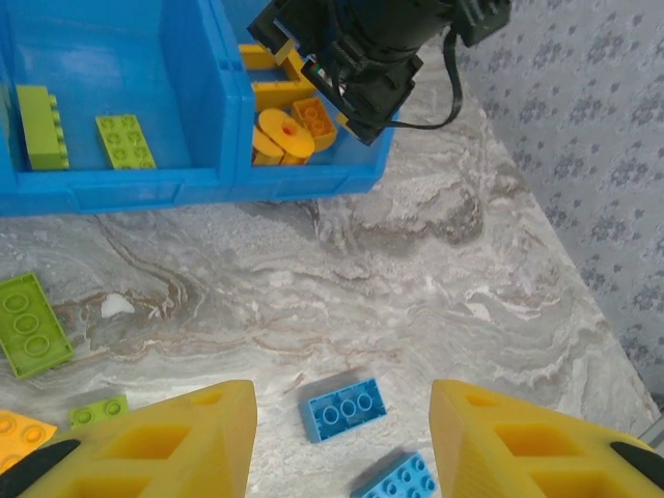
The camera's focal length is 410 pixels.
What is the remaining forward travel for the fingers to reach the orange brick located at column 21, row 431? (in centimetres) About 9.1 cm.
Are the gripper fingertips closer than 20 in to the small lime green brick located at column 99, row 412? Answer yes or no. Yes.
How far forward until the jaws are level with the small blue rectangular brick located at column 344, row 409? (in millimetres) About 169 mm.
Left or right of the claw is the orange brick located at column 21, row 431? Left.
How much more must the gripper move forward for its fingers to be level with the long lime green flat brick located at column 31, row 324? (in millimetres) About 143 mm.
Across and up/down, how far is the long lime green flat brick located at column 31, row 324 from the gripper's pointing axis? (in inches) Left 7.9 in; down 3.3 in.
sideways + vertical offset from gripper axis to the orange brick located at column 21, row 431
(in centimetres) Left 18.2 cm; down 12.0 cm.
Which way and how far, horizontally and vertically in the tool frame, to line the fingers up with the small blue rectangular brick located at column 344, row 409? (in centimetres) Right 0.3 cm; down 18.3 cm.
